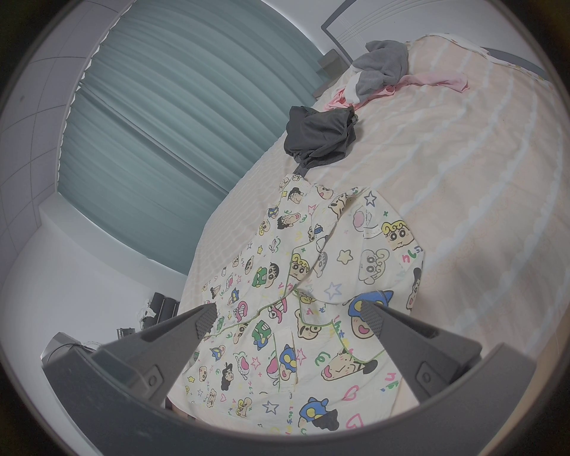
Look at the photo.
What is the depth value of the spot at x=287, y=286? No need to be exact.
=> 25cm
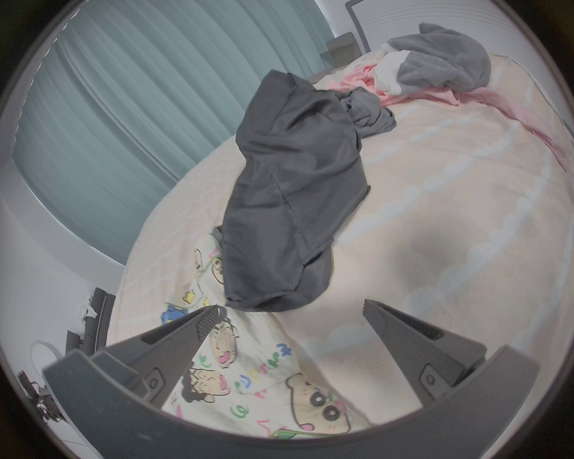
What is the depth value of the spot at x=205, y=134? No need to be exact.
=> 97cm
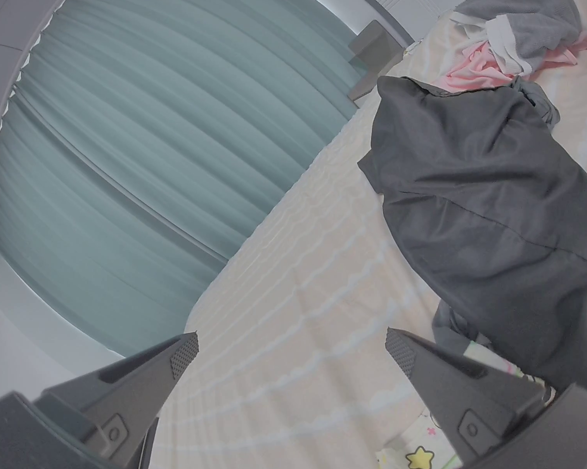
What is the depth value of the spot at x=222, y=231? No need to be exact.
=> 122cm
